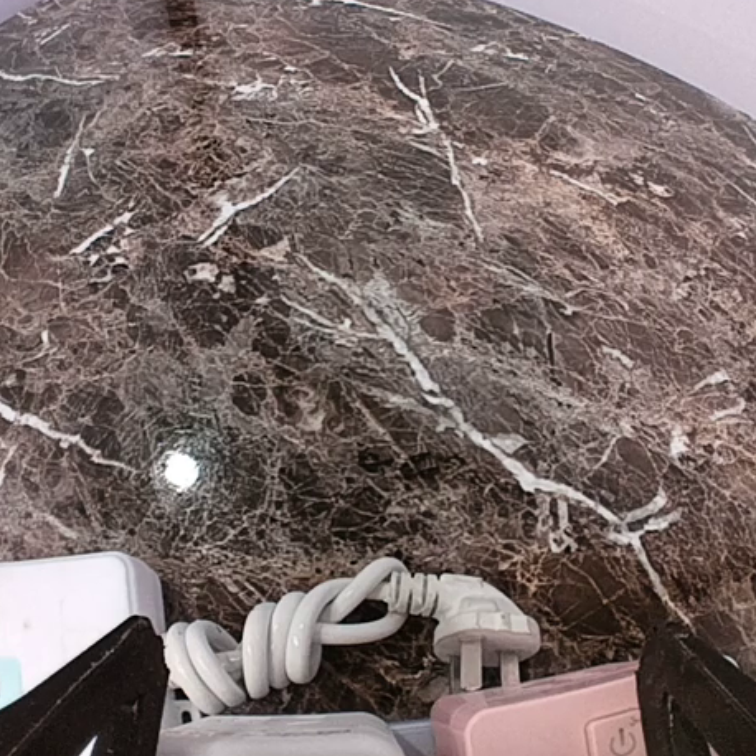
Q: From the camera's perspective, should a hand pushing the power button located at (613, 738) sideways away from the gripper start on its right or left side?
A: Left
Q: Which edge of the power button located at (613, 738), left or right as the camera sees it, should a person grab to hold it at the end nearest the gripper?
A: Left
